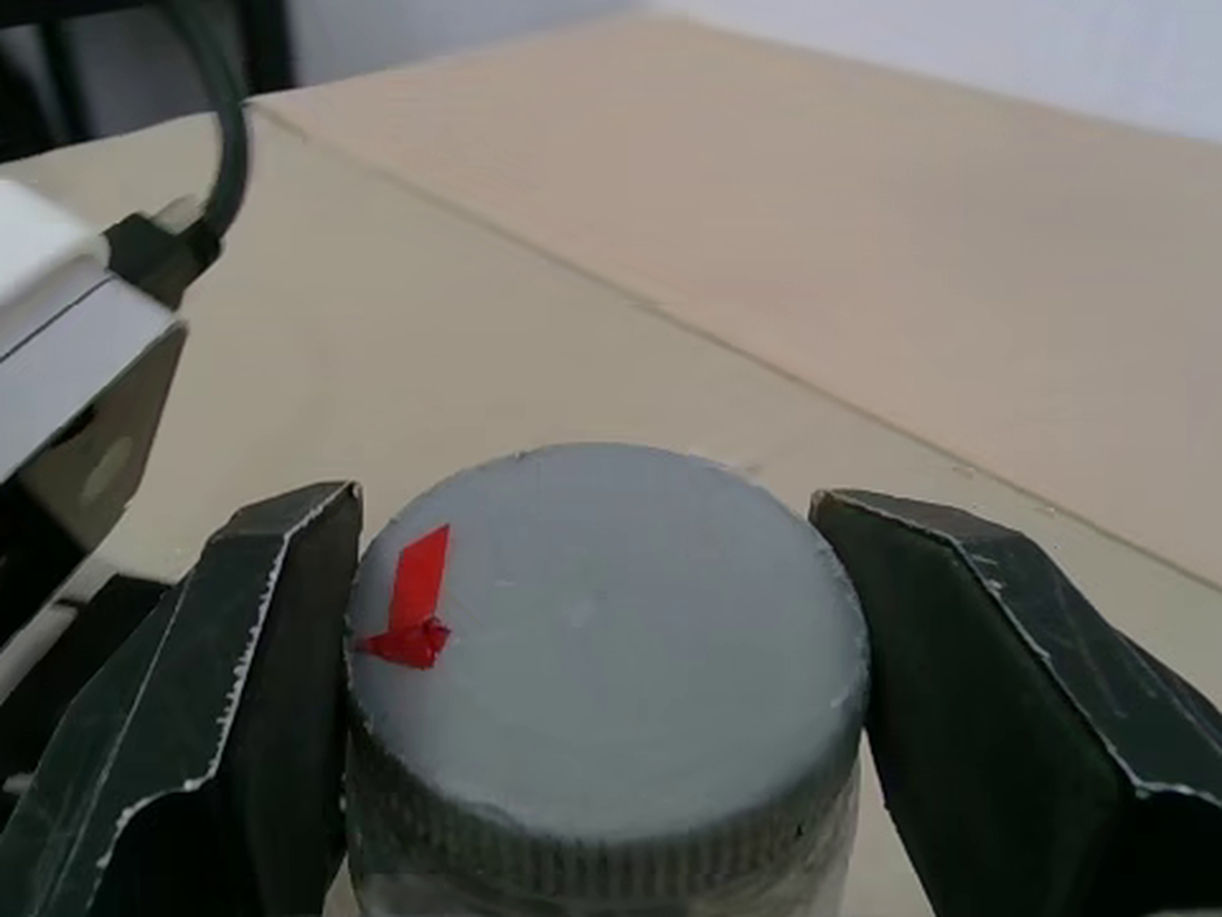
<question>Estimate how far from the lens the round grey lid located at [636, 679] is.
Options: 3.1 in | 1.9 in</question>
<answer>3.1 in</answer>
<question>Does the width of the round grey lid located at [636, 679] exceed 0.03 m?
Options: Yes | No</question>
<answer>Yes</answer>
